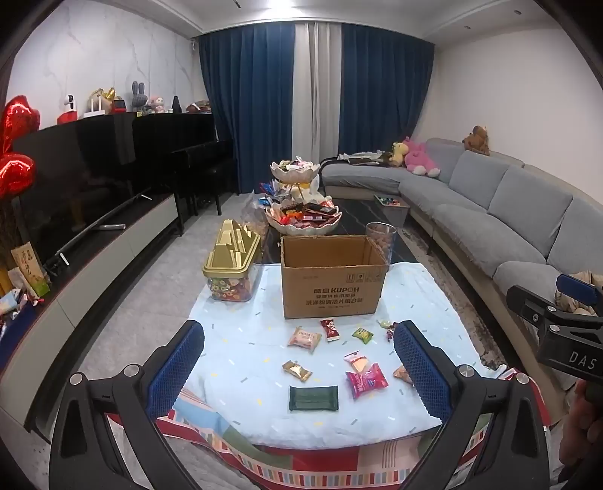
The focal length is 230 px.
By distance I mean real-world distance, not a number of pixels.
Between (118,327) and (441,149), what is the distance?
3.333 meters

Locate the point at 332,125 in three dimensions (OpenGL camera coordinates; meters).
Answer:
(0.425, 1.623, -2.530)

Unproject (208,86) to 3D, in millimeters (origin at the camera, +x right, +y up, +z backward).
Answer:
(-1142, 2154, -2206)

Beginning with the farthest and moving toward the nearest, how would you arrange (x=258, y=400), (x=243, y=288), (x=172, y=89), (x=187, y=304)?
(x=172, y=89) → (x=187, y=304) → (x=243, y=288) → (x=258, y=400)

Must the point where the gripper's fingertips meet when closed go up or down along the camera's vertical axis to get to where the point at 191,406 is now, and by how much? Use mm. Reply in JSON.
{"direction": "down", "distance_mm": 219}

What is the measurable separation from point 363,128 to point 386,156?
0.538m

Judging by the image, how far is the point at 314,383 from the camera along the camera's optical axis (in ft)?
1.318

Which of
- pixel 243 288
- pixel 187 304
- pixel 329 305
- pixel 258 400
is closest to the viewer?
pixel 258 400

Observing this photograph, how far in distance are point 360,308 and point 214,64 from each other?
10.505 feet

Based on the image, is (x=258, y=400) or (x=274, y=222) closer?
(x=258, y=400)

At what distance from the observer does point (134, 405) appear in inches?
1.79

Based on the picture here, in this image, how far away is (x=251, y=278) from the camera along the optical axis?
24.11 inches

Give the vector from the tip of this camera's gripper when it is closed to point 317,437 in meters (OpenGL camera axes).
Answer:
(0.033, -0.271, -0.172)

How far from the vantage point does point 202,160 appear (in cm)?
185.7

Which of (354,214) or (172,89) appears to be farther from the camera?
(172,89)

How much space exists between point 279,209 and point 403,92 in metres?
2.637

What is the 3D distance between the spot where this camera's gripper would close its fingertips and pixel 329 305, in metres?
0.416

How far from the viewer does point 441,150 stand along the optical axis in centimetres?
211.7

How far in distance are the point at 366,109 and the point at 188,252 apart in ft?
8.367

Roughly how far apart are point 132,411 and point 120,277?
1.472m

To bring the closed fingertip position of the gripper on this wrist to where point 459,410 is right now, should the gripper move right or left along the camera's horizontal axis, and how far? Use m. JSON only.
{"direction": "right", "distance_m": 0.048}

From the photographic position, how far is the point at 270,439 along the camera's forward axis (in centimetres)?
30.0

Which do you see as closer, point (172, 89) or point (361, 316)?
point (361, 316)

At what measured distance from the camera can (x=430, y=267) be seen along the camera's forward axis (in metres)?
1.422

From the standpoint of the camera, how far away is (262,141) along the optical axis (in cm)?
253.1

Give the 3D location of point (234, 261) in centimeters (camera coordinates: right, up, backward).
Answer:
(-15.8, -1.3, -55.8)

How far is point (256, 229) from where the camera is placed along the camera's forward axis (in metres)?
0.931
